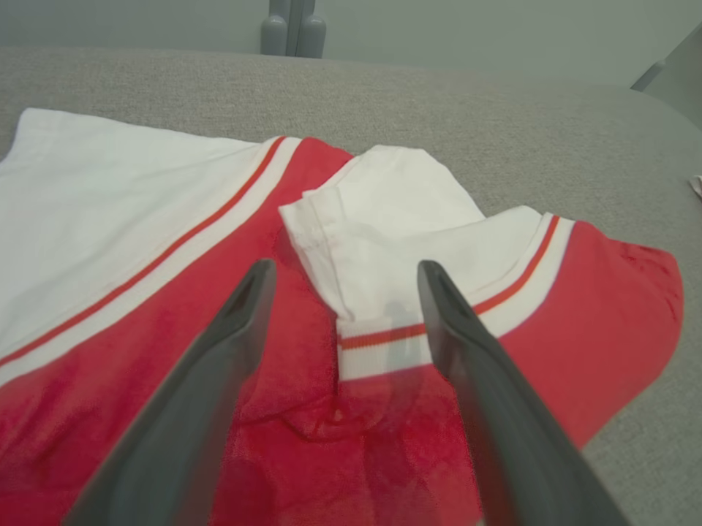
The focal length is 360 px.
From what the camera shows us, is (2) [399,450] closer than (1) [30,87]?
Yes

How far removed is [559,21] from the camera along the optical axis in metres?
0.652

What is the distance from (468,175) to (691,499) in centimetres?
18.5

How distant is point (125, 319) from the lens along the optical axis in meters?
0.116

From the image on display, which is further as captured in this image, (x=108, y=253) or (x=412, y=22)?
(x=412, y=22)

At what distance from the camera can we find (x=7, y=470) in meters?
0.089

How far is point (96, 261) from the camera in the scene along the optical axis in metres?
0.124

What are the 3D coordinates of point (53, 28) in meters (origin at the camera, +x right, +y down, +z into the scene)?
(-0.355, -0.280, 0.383)

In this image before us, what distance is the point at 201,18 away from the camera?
438 mm

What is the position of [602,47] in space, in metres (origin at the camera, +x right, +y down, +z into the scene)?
(0.541, -0.464, 0.749)

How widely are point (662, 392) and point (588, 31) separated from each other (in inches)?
31.77

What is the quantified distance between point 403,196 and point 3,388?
0.525 feet

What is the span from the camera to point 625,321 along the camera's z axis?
0.156m

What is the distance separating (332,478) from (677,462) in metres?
0.167

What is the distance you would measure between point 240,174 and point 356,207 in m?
0.054

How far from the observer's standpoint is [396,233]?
15.3 cm

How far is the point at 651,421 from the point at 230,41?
0.581m

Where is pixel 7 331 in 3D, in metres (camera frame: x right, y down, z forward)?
(-0.109, 0.022, 0.106)

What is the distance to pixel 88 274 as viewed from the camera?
12.1 cm

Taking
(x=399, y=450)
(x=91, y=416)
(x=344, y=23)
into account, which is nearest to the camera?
(x=91, y=416)

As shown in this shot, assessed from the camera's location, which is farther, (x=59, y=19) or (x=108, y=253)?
(x=59, y=19)

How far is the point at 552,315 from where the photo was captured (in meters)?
0.149

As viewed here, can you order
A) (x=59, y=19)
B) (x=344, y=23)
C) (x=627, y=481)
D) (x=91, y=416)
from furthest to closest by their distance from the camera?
(x=344, y=23)
(x=59, y=19)
(x=627, y=481)
(x=91, y=416)
